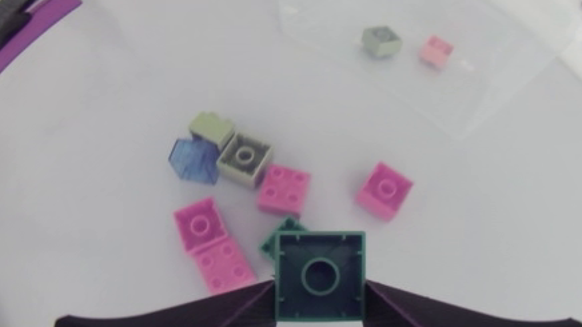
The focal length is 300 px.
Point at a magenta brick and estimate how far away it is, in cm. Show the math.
Location: (382, 195)
Endpoints: (368, 181), (401, 203)
Size in the image = sqrt((401 - 368)^2 + (203 - 181)^2) = 40 px
Real size ≈ 3.0 cm
Distance = focal length * real size / size in the image = 300 * 3.0 / 40 = 22.5 cm
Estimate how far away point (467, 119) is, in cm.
25.5
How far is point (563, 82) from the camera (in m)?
0.36
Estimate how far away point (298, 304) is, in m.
0.10
